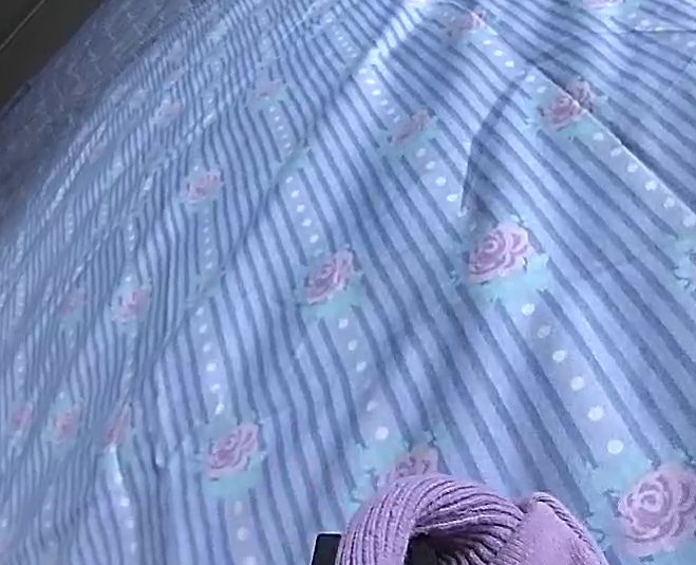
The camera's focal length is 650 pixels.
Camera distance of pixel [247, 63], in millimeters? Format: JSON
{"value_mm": 457}

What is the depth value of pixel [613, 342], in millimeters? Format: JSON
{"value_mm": 151}

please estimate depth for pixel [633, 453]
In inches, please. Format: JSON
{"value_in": 5}

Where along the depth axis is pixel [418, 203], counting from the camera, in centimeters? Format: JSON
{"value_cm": 22}

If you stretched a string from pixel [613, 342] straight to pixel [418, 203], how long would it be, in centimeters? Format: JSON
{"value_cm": 9}

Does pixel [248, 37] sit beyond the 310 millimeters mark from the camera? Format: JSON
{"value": true}

